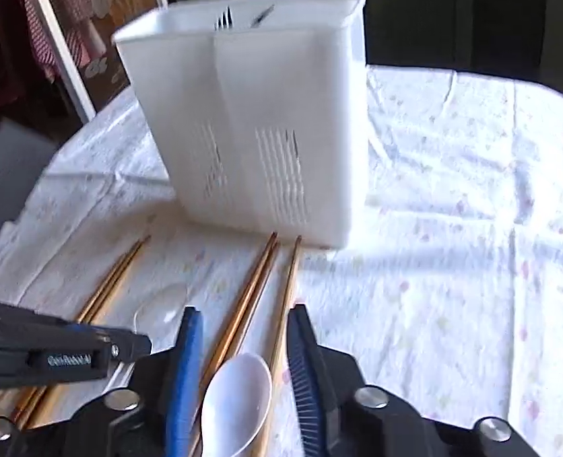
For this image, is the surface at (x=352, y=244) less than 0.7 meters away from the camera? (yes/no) yes
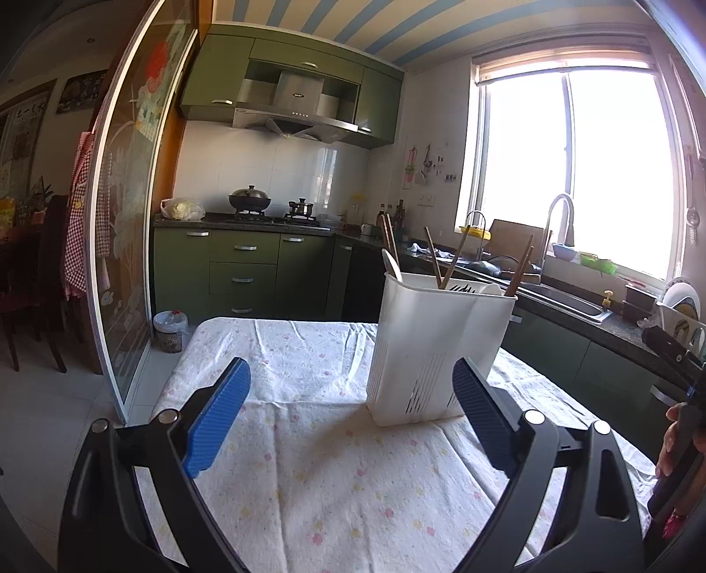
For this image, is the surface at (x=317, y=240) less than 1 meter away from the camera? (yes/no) no
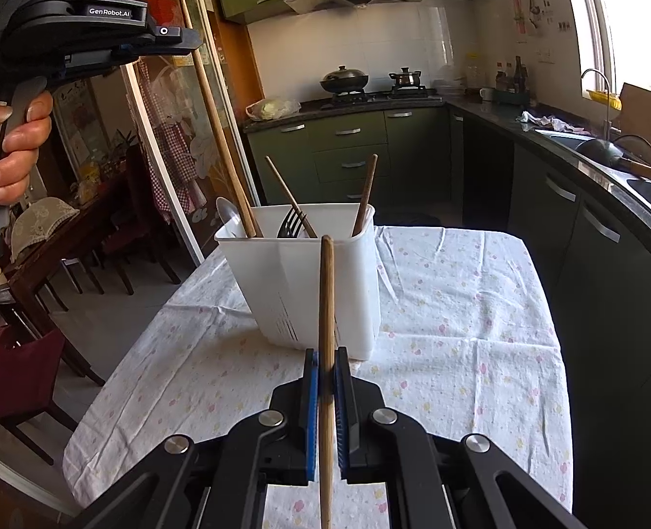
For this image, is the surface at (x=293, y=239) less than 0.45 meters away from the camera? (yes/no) yes
